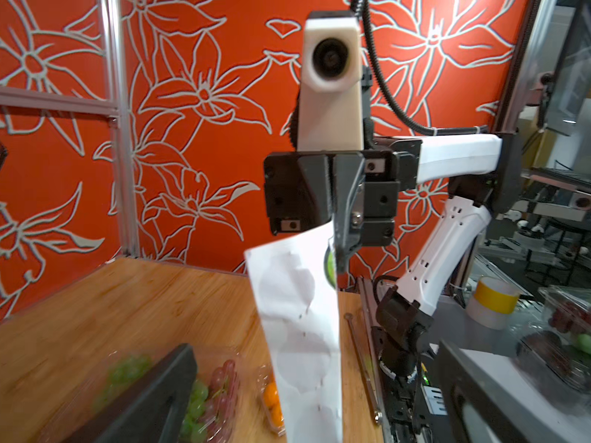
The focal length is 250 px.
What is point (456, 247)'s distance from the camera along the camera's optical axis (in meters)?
0.40

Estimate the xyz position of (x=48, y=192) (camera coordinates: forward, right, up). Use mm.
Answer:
(598, -552, 61)

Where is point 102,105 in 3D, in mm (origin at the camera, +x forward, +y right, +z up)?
(669, -496, 282)

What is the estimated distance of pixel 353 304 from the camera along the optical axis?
654mm

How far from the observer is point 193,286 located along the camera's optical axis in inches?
26.38

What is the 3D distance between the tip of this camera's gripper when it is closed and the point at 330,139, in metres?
0.14

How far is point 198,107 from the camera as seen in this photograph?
715mm

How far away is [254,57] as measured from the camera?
659 mm

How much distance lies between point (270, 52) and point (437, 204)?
0.61m

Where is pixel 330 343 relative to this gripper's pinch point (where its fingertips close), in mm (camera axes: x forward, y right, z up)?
(7, 8, 1)

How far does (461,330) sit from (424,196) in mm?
339

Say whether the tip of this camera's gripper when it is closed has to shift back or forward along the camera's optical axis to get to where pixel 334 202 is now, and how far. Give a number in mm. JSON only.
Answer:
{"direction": "forward", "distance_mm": 54}

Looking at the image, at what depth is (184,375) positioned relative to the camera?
93 mm

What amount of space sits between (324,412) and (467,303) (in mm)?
775

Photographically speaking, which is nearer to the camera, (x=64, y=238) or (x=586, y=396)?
(x=586, y=396)

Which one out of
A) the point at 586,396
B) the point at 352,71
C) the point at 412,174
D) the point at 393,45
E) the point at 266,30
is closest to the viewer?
the point at 352,71

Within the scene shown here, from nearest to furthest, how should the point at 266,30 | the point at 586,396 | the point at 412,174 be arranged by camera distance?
the point at 412,174, the point at 586,396, the point at 266,30

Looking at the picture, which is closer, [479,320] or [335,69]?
[335,69]

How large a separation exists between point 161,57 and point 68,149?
12.52 inches

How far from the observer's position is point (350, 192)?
0.16 m

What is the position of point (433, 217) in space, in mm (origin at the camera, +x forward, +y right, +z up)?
(717, 416, 11)

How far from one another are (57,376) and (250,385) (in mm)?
299

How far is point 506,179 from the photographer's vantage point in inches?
14.69

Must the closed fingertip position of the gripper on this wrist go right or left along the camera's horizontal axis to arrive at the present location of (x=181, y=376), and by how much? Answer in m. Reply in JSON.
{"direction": "left", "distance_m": 0.046}

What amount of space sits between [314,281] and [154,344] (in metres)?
0.52

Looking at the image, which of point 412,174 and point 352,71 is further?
point 412,174

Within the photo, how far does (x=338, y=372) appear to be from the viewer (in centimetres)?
10.5
